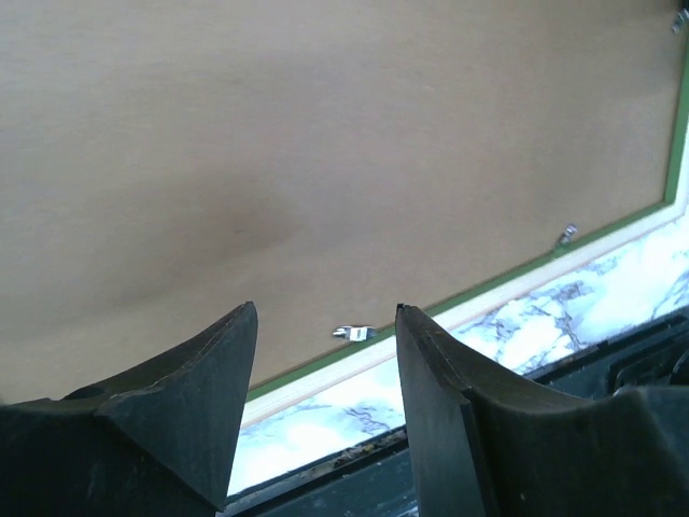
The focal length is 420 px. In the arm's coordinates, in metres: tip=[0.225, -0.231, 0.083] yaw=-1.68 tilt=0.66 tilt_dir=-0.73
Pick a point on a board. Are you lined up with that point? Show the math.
Board: at (328, 162)
Going straight down, the gripper lands at: (275, 256)
Offset right in the image ≈ 0.029 m
Offset up in the image ≈ 0.045 m
Image right, in the arm's axes = (cos(yaw), sin(yaw)) = (cos(-1.68), sin(-1.68)) = (-0.109, -0.994)
Image up, in the arm's axes = (-sin(yaw), cos(yaw)) = (0.994, -0.109)
Move = offset right × image right + offset up × image up = 0.029 × (-0.109, -0.994) + 0.045 × (0.994, -0.109) = (0.042, -0.034) m
New position = tip + move = (0.225, -0.231) + (0.042, -0.034) = (0.267, -0.265) m
Length of the move = √(0.042² + (-0.034)²) = 0.054 m
Lined up (within 0.02 m)? 0.054 ≥ 0.02, so no
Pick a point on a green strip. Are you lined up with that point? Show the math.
Green strip: at (269, 387)
Going straight down, the gripper lands at: (275, 256)
Offset right in the image ≈ -0.008 m
Offset up in the image ≈ -0.076 m
Image right, in the arm's axes = (cos(yaw), sin(yaw)) = (cos(-1.68), sin(-1.68)) = (-0.109, -0.994)
Image up, in the arm's axes = (-sin(yaw), cos(yaw)) = (0.994, -0.109)
Move = offset right × image right + offset up × image up = -0.008 × (-0.109, -0.994) + (-0.076) × (0.994, -0.109) = (-0.075, 0.016) m
New position = tip + move = (0.225, -0.231) + (-0.075, 0.016) = (0.150, -0.215) m
Length of the move = √((-0.075)² + 0.016²) = 0.077 m
Lined up (within 0.02 m)? 0.077 ≥ 0.02, so no
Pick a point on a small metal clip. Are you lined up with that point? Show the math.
Small metal clip: at (348, 333)
Going straight down, the gripper lands at: (275, 256)
Offset right in the image ≈ 0.038 m
Offset up in the image ≈ -0.050 m
Image right, in the arm's axes = (cos(yaw), sin(yaw)) = (cos(-1.68), sin(-1.68)) = (-0.109, -0.994)
Image up, in the arm's axes = (-sin(yaw), cos(yaw)) = (0.994, -0.109)
Move = offset right × image right + offset up × image up = 0.038 × (-0.109, -0.994) + (-0.050) × (0.994, -0.109) = (-0.054, -0.032) m
New position = tip + move = (0.225, -0.231) + (-0.054, -0.032) = (0.171, -0.263) m
Length of the move = √((-0.054)² + (-0.032)²) = 0.063 m
Lined up (within 0.02 m)? 0.063 ≥ 0.02, so no
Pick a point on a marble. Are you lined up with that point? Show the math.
Marble: at (635, 284)
Going straight down, the gripper lands at: (275, 256)
Offset right in the image ≈ 0.301 m
Offset up in the image ≈ -0.069 m
Image right, in the arm's axes = (cos(yaw), sin(yaw)) = (cos(-1.68), sin(-1.68)) = (-0.109, -0.994)
Image up, in the arm's axes = (-sin(yaw), cos(yaw)) = (0.994, -0.109)
Move = offset right × image right + offset up × image up = 0.301 × (-0.109, -0.994) + (-0.069) × (0.994, -0.109) = (-0.101, -0.292) m
New position = tip + move = (0.225, -0.231) + (-0.101, -0.292) = (0.124, -0.523) m
Length of the move = √((-0.101)² + (-0.292)²) = 0.309 m
Lined up (within 0.02 m)? 0.309 ≥ 0.02, so no
